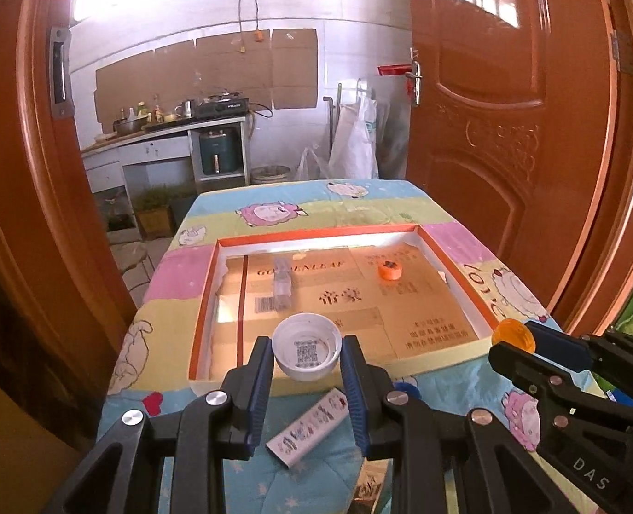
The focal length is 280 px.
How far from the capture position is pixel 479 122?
0.65 meters

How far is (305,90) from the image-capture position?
1846mm

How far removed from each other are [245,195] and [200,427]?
1.937 feet

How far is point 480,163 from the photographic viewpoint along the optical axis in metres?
0.69

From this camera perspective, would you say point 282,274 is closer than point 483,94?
Yes

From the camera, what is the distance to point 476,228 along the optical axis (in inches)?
30.19

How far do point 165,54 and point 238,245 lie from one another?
6.914 ft

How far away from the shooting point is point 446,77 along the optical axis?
2.406ft

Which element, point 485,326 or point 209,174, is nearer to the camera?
point 485,326

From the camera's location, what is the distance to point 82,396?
0.17m

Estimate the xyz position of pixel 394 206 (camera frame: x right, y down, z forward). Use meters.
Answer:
(0.159, -0.104, 0.554)

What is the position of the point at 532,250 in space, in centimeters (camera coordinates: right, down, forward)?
(53.3, -2.5, 54.6)

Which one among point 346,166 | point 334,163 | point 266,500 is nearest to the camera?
point 266,500

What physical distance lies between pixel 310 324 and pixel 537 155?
2.259ft

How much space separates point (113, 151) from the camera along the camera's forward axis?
4.430 feet

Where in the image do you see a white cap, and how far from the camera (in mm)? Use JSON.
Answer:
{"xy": [308, 346], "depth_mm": 120}

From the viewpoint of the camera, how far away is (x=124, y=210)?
165.4 cm

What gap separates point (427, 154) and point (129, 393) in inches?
43.35
